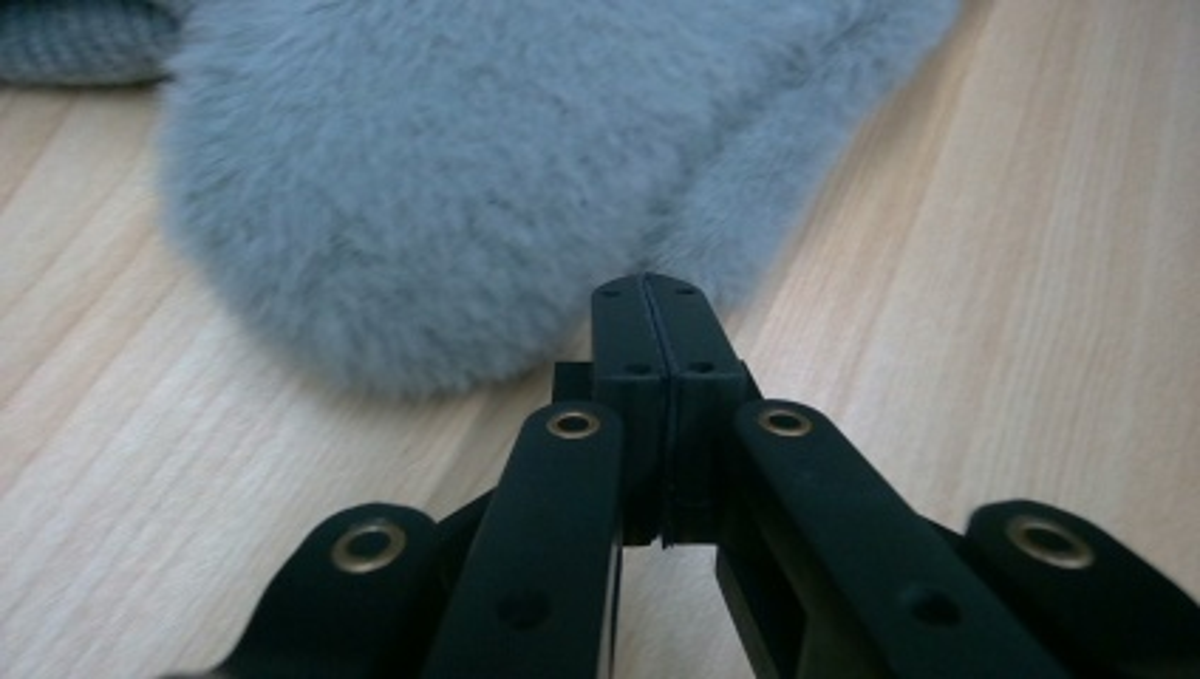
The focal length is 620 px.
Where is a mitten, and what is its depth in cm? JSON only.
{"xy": [442, 159], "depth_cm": 11.9}
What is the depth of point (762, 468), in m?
0.064
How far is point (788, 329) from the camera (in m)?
0.132
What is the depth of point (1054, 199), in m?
0.158
